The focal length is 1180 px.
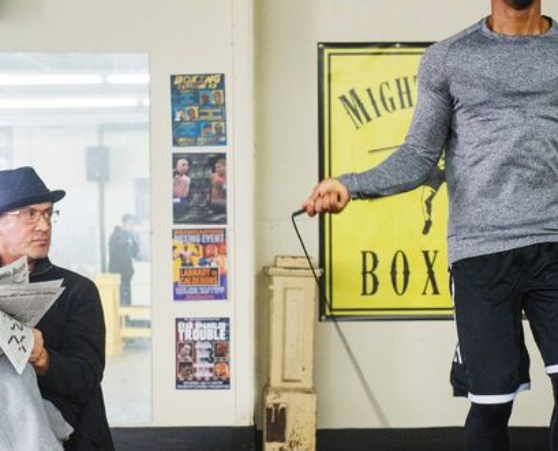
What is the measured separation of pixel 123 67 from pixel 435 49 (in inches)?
138

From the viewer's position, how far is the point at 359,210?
6.52 m

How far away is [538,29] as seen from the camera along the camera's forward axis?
3.15 meters

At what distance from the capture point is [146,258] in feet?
21.0

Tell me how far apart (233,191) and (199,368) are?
38.2 inches

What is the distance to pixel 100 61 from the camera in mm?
6457

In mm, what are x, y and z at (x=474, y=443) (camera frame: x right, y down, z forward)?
(515, 576, 3073)

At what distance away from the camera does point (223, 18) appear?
6.41 metres

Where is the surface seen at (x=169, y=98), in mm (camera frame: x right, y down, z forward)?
(-584, -679, 6396)

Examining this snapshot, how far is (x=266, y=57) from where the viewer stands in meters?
6.61

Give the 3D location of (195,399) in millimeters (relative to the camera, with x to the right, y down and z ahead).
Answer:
(-448, 940, 6337)

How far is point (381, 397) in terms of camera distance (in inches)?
256

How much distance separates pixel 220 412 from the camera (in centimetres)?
632

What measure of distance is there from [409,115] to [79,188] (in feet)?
6.02

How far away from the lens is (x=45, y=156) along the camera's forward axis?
6432mm

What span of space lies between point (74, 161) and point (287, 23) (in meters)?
1.40

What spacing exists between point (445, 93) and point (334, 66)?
3.42 meters

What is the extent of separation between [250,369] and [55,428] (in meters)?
3.01

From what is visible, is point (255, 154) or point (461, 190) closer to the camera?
point (461, 190)

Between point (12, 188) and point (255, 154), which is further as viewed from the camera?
point (255, 154)

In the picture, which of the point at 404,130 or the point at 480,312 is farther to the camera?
the point at 404,130
